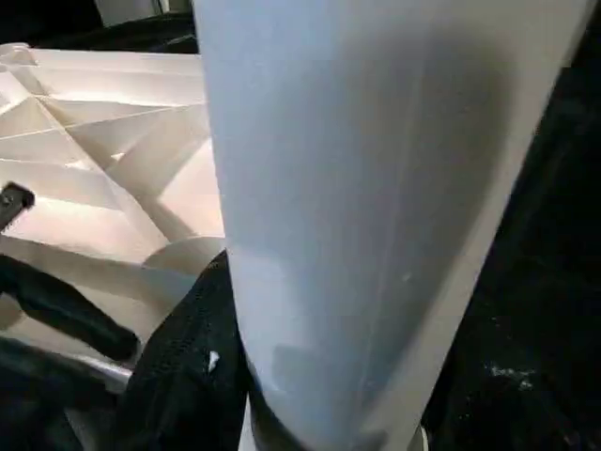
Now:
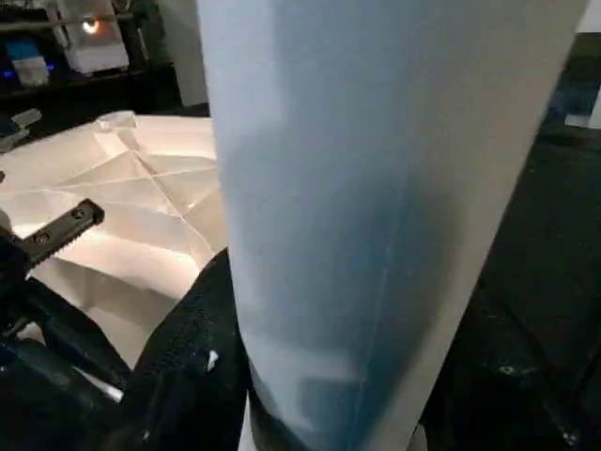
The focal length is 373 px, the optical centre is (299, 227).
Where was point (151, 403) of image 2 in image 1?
on the gripper
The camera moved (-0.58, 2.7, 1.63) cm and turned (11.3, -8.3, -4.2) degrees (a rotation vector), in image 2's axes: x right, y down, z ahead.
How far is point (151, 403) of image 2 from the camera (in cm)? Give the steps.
In image 1: it moves with the camera, so can't triangulate
Depth by eye ~ 5.6 cm
